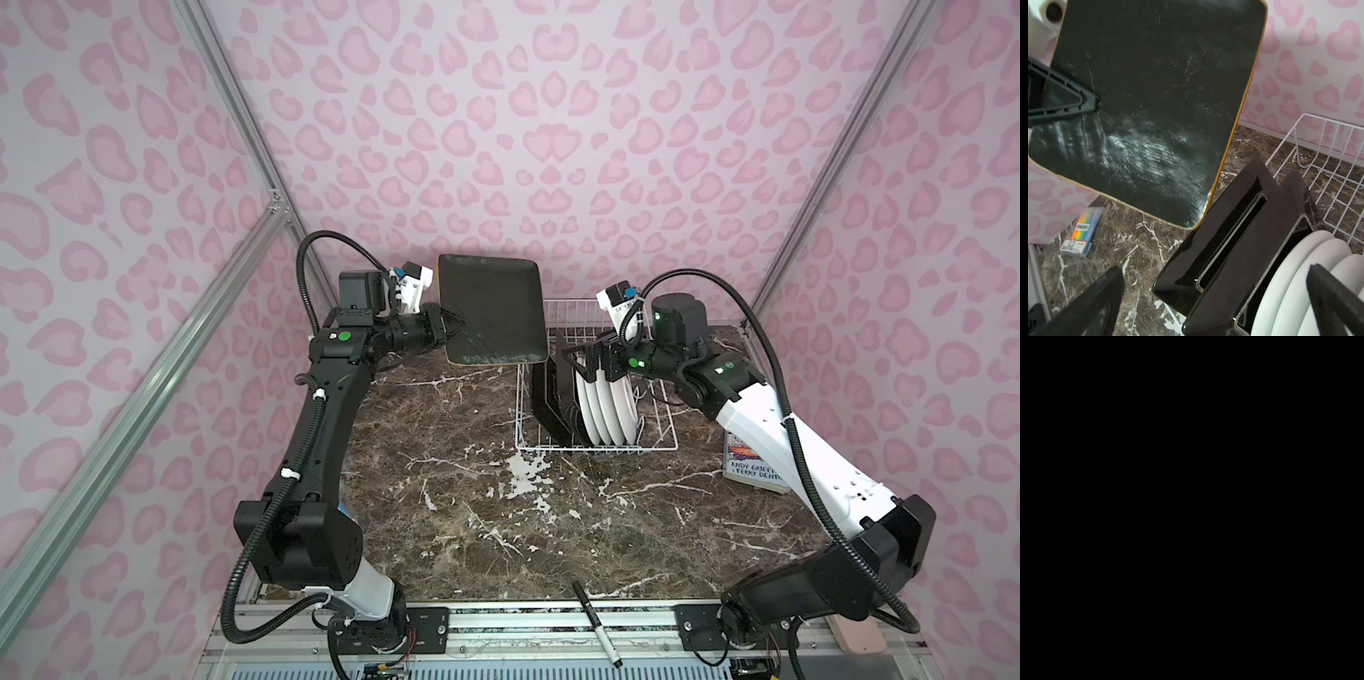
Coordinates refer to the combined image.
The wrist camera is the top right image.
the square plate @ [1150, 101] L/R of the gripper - Left.
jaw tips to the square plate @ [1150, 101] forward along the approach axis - 134 millimeters.
